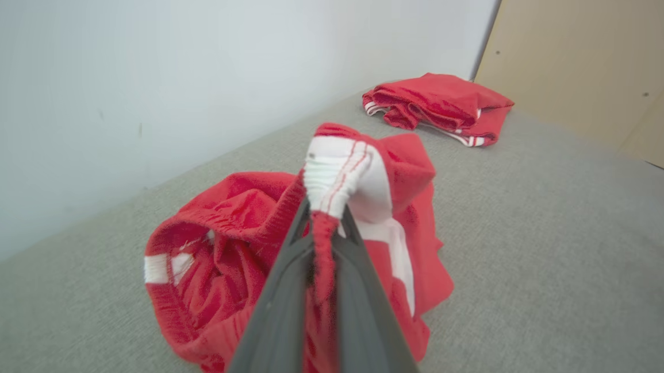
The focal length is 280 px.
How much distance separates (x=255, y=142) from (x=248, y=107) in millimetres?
169

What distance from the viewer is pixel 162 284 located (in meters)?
0.17

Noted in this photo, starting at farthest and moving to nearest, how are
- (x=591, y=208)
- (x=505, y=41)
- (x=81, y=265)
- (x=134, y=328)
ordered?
(x=505, y=41) → (x=591, y=208) → (x=81, y=265) → (x=134, y=328)

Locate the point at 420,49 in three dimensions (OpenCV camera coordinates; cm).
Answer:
(25.5, -39.6, 82.2)

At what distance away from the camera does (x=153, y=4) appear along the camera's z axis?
0.33 meters

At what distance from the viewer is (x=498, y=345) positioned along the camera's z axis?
172 mm

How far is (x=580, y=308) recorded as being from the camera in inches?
7.82

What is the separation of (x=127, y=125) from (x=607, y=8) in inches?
45.01

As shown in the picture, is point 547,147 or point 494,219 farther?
point 547,147

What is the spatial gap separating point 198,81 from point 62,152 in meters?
0.20

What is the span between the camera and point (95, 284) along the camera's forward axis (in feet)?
0.60

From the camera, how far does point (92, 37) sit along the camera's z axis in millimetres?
298

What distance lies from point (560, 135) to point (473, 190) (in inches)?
9.17

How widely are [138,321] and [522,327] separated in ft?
0.81

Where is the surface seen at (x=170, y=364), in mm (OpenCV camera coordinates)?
(-91, 101, 147)

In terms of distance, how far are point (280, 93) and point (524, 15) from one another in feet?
2.92

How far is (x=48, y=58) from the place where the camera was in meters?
0.28

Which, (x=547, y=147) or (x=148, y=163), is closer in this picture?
(x=547, y=147)

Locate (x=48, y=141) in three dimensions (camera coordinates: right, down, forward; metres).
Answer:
(-0.336, -0.054, 0.304)

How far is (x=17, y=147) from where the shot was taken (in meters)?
0.28

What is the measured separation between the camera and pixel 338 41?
58.4cm

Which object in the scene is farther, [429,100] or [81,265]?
[429,100]

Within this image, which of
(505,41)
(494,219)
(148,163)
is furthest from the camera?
(505,41)
